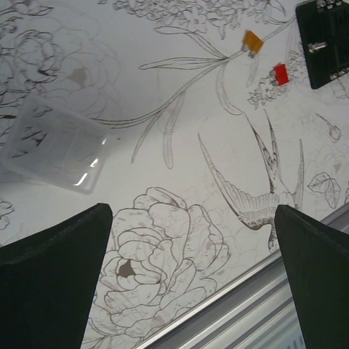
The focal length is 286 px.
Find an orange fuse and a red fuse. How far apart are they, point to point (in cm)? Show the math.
Orange fuse: at (253, 43), depth ≈ 26.2 cm
Red fuse: at (280, 75), depth ≈ 28.4 cm
Gap across the image ≈ 3.8 cm
Depth gap = 28.4 - 26.2 = 2.2 cm
Distance = sqrt(gap across the image^2 + depth gap^2) = sqrt(3.8^2 + 2.2^2) = 4.4 cm
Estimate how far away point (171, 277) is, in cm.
26.0
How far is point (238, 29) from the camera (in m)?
0.255
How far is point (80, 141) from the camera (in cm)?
20.5
